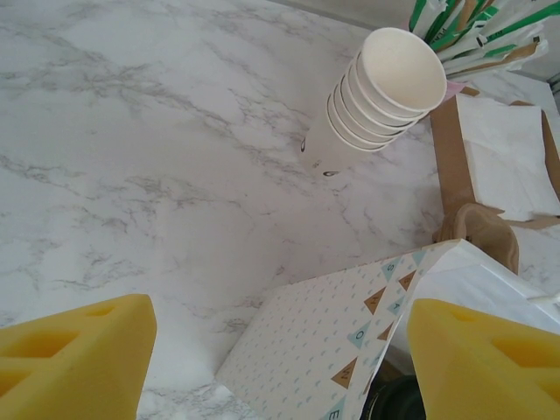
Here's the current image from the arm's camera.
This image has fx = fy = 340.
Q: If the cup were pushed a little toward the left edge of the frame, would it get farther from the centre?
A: no
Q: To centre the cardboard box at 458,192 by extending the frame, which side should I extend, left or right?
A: right
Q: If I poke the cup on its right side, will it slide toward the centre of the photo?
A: yes
